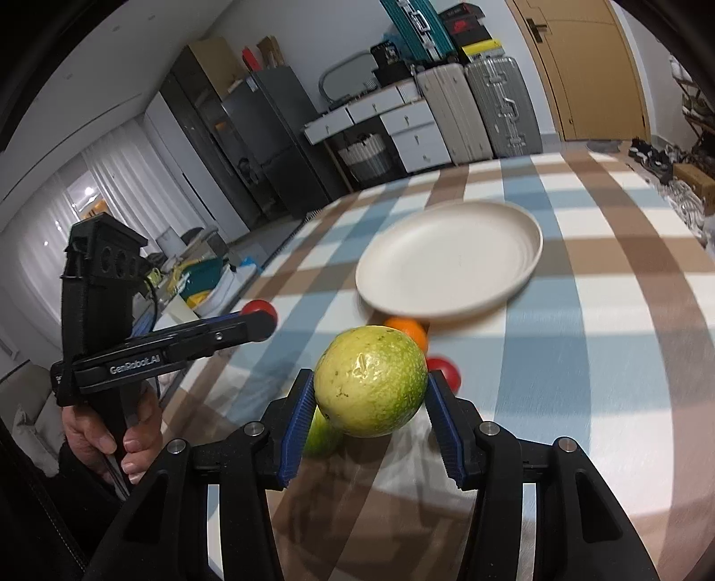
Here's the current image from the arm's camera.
<question>I'm curious how wide the large green-yellow fruit seen at (371,376) is. [millimetres] Use a full sentence.</question>
<answer>The breadth of the large green-yellow fruit seen at (371,376) is about 44 millimetres.</answer>
<question>What distance separates the red tomato seen at (257,305) from the large green-yellow fruit seen at (371,376) (millimetres)? Use a full sentence.</question>
<answer>The actual distance between the red tomato seen at (257,305) and the large green-yellow fruit seen at (371,376) is close to 116 millimetres.</answer>
<question>camera to the large green-yellow fruit seen at (371,376) distance pls
[millimetres] Use a full sentence.</question>
<answer>The estimated depth of the large green-yellow fruit seen at (371,376) from the camera is 95 millimetres.</answer>
<question>Please identify which of the yellow-green fruit seen at (324,438) and the plate is nearest the camera. Use a full sentence.</question>
<answer>Of the yellow-green fruit seen at (324,438) and the plate, nearest the camera position is the yellow-green fruit.</answer>
